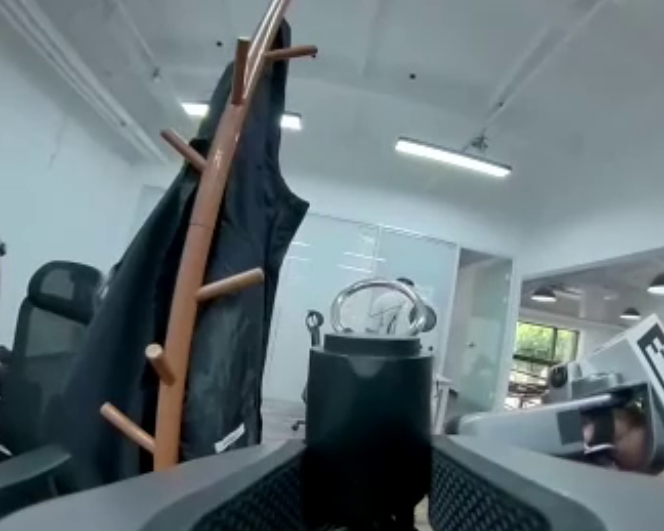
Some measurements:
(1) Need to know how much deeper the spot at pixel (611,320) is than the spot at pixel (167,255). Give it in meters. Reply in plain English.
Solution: About 3.29 meters.
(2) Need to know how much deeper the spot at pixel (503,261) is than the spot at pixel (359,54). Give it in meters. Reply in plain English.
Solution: About 1.25 meters.
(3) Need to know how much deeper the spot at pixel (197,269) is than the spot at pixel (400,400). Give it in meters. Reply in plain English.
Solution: About 0.31 meters.
